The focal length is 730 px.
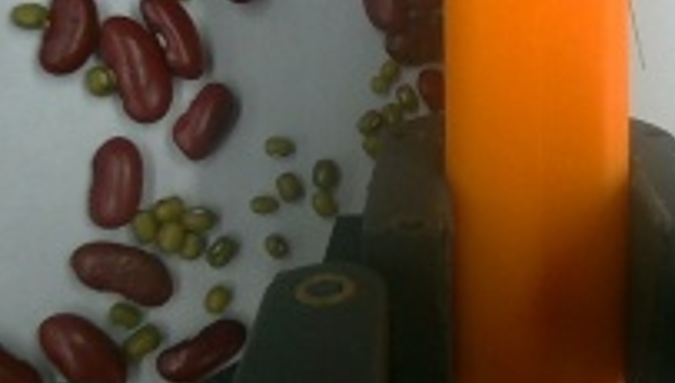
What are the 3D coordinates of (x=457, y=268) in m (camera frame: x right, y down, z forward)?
(0.012, 0.008, 0.073)

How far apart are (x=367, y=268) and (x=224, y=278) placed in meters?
0.07

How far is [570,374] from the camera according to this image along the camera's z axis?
7.1 centimetres

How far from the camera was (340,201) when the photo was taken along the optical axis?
13.9 cm

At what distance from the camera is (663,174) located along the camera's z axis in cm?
6.9

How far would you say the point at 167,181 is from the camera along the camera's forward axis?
12.9cm

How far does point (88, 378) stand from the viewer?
12.4 centimetres

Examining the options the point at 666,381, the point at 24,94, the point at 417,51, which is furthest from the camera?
the point at 417,51

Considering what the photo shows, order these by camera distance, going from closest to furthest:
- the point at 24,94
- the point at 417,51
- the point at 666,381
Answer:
the point at 666,381 < the point at 24,94 < the point at 417,51

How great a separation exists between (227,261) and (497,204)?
2.80 inches

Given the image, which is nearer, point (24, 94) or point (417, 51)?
point (24, 94)

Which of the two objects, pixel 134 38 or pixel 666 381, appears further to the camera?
pixel 134 38

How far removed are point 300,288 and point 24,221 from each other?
0.242ft

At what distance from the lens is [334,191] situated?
0.454 ft

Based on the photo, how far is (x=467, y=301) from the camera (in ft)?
0.24

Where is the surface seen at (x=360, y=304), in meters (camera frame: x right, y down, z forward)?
(0.002, 0.009, 0.060)

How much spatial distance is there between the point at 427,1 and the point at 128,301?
0.08 metres

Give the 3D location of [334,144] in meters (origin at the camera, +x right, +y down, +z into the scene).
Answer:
(0.000, -0.009, 0.138)

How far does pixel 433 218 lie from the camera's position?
0.07 metres

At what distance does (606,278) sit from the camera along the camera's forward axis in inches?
2.75

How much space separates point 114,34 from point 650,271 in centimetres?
9.3

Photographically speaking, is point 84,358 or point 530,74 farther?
point 84,358
